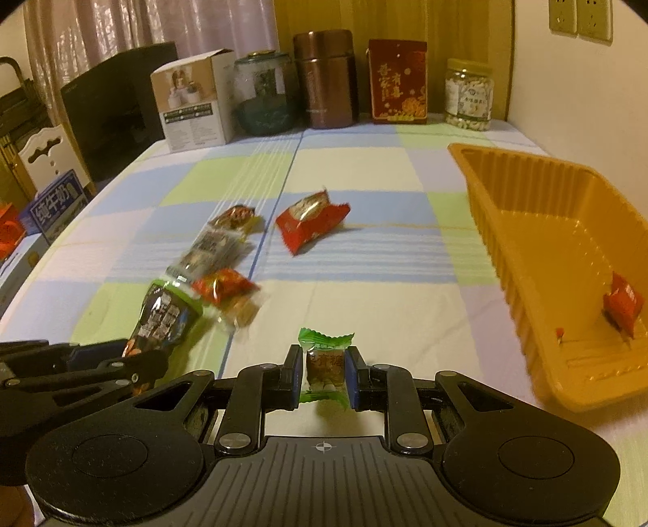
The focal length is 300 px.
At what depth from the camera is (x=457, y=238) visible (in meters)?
0.265

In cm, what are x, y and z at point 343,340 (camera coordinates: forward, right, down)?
(14.7, 1.1, 2.9)

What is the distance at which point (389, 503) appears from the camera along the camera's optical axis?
0.041m

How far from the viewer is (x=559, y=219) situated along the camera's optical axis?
0.893 feet

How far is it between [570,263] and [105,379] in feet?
1.212

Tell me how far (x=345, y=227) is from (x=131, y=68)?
2.513 ft

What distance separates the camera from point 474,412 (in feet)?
0.209

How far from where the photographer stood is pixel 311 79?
455 mm

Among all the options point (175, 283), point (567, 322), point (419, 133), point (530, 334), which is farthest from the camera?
point (419, 133)

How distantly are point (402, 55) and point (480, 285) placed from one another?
43.9 centimetres

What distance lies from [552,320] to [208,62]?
0.597m

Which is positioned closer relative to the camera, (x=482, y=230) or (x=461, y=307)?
(x=461, y=307)

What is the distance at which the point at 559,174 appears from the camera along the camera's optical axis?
0.250 m

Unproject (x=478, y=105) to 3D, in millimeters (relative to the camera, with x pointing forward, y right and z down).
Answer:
(443, 294, -330)

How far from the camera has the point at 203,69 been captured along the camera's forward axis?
0.408m

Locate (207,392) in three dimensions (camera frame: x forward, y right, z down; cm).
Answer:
(8.0, -3.3, 3.2)

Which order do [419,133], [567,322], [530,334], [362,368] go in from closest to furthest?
[362,368] → [530,334] → [567,322] → [419,133]

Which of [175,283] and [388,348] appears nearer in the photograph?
[388,348]

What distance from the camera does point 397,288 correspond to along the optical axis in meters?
0.230

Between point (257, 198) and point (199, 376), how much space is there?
305 millimetres

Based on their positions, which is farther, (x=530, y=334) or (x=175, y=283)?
(x=175, y=283)

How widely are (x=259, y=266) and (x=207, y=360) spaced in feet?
0.324

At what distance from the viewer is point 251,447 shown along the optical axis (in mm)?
55
